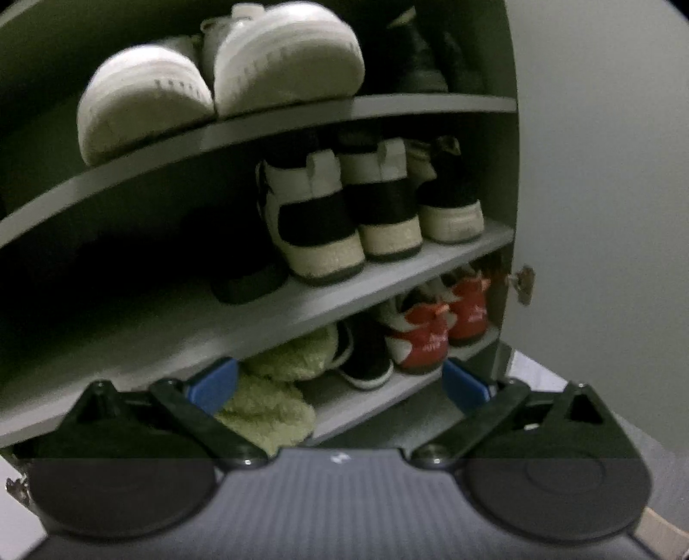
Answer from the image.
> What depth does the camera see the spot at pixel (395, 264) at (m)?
approximately 0.376 m
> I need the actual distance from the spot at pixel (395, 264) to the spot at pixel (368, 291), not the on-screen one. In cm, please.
approximately 5.5 cm
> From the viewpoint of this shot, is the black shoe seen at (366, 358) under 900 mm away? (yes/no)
yes
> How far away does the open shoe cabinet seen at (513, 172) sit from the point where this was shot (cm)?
approximately 36.5 cm
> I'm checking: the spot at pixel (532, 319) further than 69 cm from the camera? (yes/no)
no
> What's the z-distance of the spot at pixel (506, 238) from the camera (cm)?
approximately 40.5 cm
